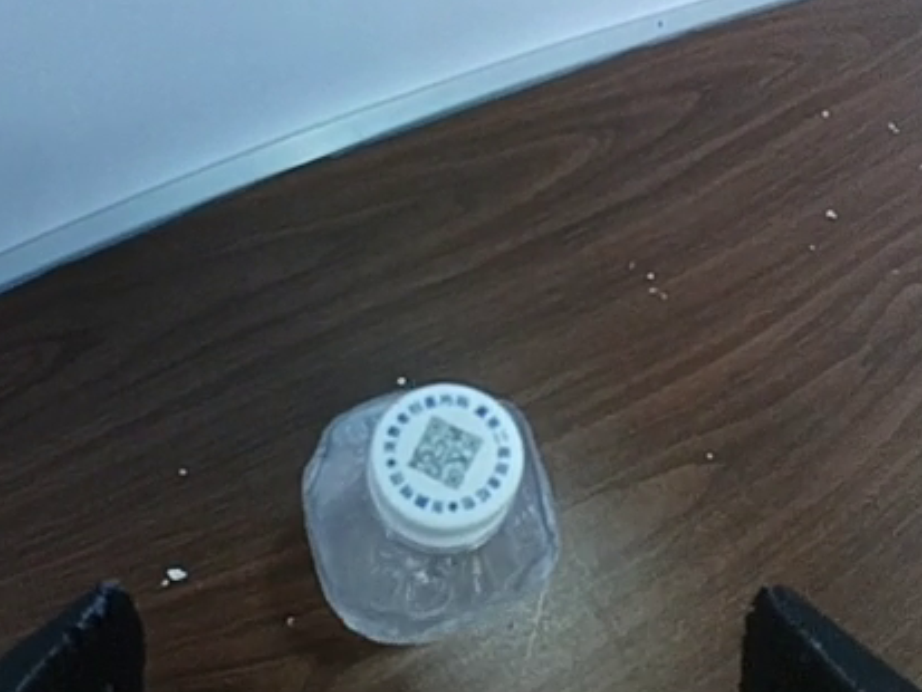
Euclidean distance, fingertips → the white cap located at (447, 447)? 1.9 inches in a straight line.
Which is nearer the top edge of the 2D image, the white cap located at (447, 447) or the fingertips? The white cap located at (447, 447) is closer to the top edge than the fingertips.
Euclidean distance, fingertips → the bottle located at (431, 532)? 1.7 inches in a straight line.
